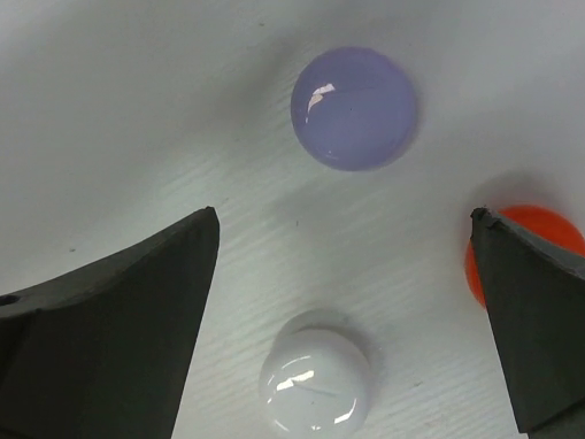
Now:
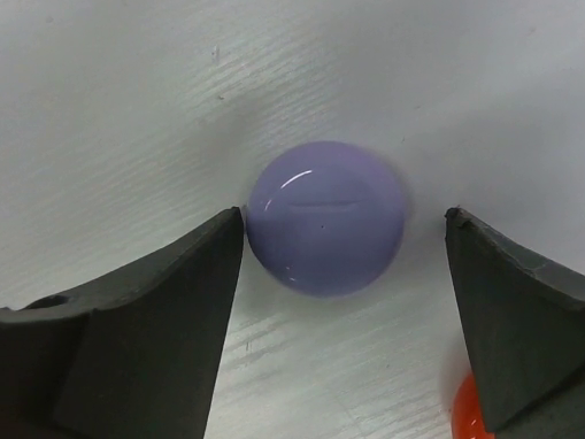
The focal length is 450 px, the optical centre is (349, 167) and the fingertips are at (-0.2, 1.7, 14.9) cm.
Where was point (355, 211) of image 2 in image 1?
[374, 102]
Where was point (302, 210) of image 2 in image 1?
[331, 103]
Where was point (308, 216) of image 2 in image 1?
[339, 102]
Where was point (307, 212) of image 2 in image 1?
[338, 99]
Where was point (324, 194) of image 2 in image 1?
[351, 86]
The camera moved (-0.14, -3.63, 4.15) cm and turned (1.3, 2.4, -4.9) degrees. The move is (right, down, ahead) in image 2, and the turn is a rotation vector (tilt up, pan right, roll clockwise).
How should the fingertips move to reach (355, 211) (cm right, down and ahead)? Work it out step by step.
Same point in image 1: (374, 102)
Lens distortion: small
Corrected for the turn = (374, 102) rotated by (-1.3, -2.4, 4.9) degrees = (360, 114)
Parallax in y = 114 - 211 = -97 px
Pixels from centre = 114 - 167 = -53 px
Depth = (focal length * move down - pixels from centre * move ahead) / parallax = (450 * (-3.63) - (-53) * 4.15) / (-97) = (-1633.5 - (-219.95)) / (-97) = -1413.55 / (-97) = 14.6 cm
Right of the camera = (x - centre x) * depth / focal length = (355 - 349) * 14.6 / 450 = 0.2 cm
Down from the camera = (y - centre y) * depth / focal length = (211 - 167) * 14.6 / 450 = 1.4 cm
Offset = (right, down, depth) - fingertips = (0.2, 1.4, 14.6) - (-0.2, 1.7, 14.9) = (0.4, -0.3, -0.3) cm
Between the fingers? yes
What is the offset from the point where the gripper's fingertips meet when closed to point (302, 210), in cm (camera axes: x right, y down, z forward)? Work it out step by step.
Same point in image 1: (331, 103)
Lens distortion: small
Corrected for the turn = (331, 103) rotated by (-1.3, -2.4, 4.9) degrees = (317, 111)
Parallax in y = 111 - 210 = -99 px
Pixels from centre = 111 - 167 = -56 px
Depth = (focal length * move down - pixels from centre * move ahead) / parallax = (450 * (-3.63) - (-56) * 4.15) / (-99) = (-1633.5 - (-232.4)) / (-99) = -1401.1 / (-99) = 14.2 cm
Right of the camera = (x - centre x) * depth / focal length = (302 - 349) * 14.2 / 450 = -1.5 cm
Down from the camera = (y - centre y) * depth / focal length = (210 - 167) * 14.2 / 450 = 1.4 cm
Offset = (right, down, depth) - fingertips = (-1.5, 1.4, 14.2) - (-0.2, 1.7, 14.9) = (-1.3, -0.3, -0.7) cm
Between the fingers? yes
